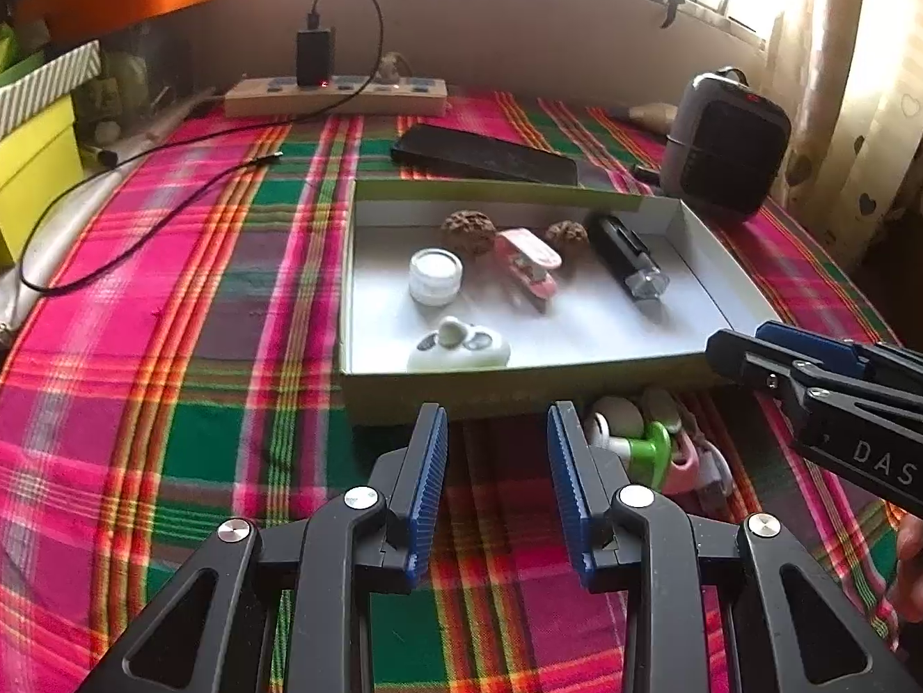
For my depth test, please say which of the pink stapler-like clip @ column 527, row 258 and the black phone @ column 443, row 151 is the farther object.

The black phone.

Jaw opening for the pink stapler-like clip @ column 527, row 258?

0.026 m.

Measure how far the black phone @ column 443, row 151 and the green-rimmed box @ column 589, row 343 are from each other.

0.210 m.

What would a ruler say the pink stapler-like clip @ column 527, row 258 is, lengthwise?

0.045 m.

Find the depth of the green-rimmed box @ column 589, row 343.

0.225 m.

